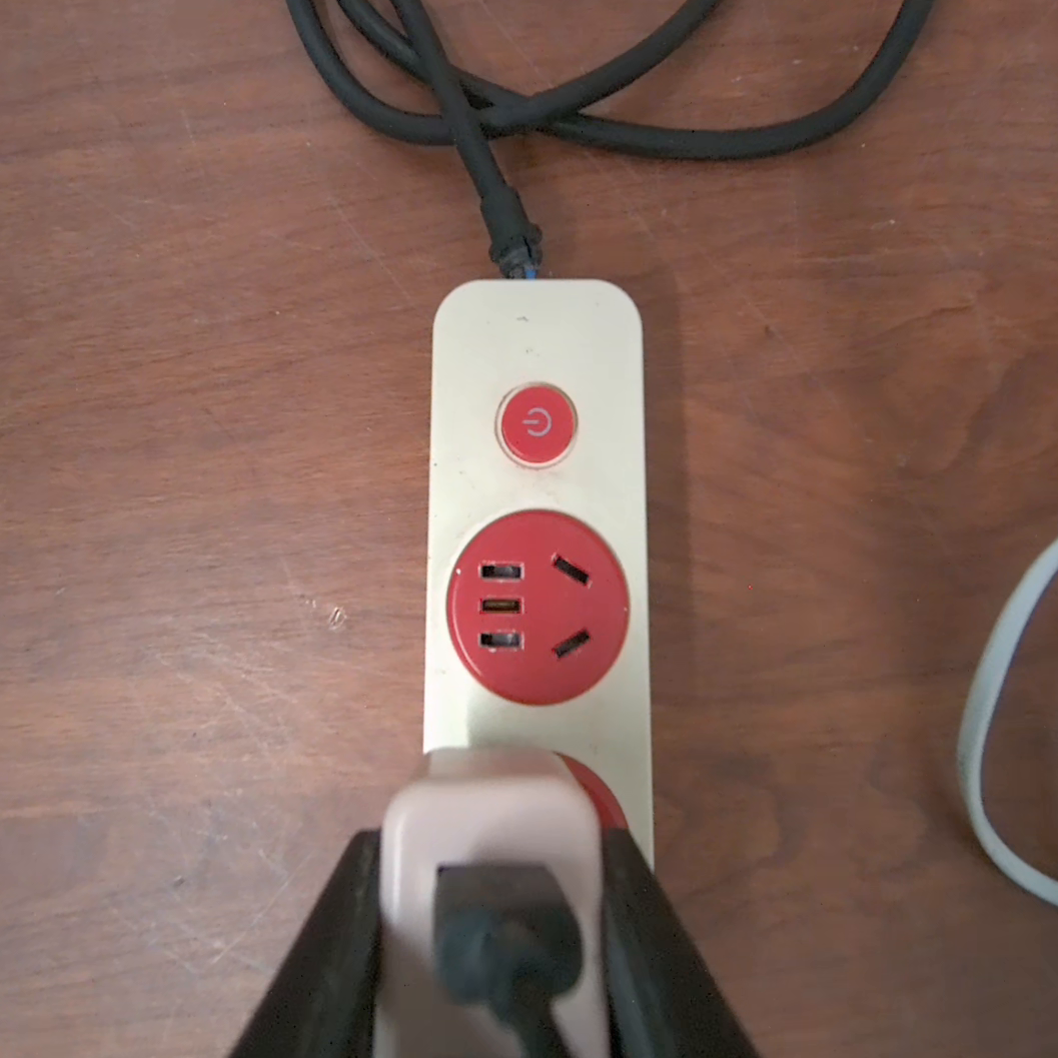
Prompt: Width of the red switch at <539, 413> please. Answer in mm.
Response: 16 mm

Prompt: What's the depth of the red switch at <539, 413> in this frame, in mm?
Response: 145 mm

